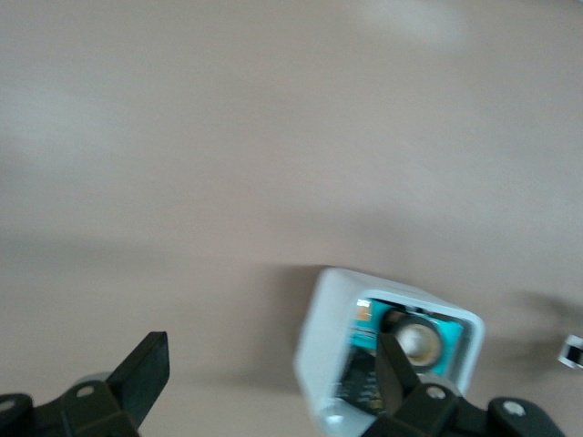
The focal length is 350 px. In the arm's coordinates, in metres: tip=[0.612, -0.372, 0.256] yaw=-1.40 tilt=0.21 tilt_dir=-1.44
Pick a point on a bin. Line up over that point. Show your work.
Bin: at (327, 338)
Spot straight below the gripper: (240, 256)
Offset right in the picture ≈ 0.083 m
Offset up in the picture ≈ -0.081 m
Picture right, in the arm's axes = (cos(yaw), sin(yaw)) = (cos(-1.40), sin(-1.40)) = (0.170, -0.985)
Picture up, in the arm's axes = (-sin(yaw), cos(yaw)) = (0.985, 0.170)
Move = offset right × picture right + offset up × picture up = 0.083 × (0.170, -0.985) + (-0.081) × (0.985, 0.170) = (-0.066, -0.096) m
Goal = tip + move = (0.612, -0.372) + (-0.066, -0.096) = (0.546, -0.468) m
Distance to move = √((-0.066)² + (-0.096)²) = 0.116 m
Lined up before moving (within 0.02 m)? 0.116 ≥ 0.02, so no
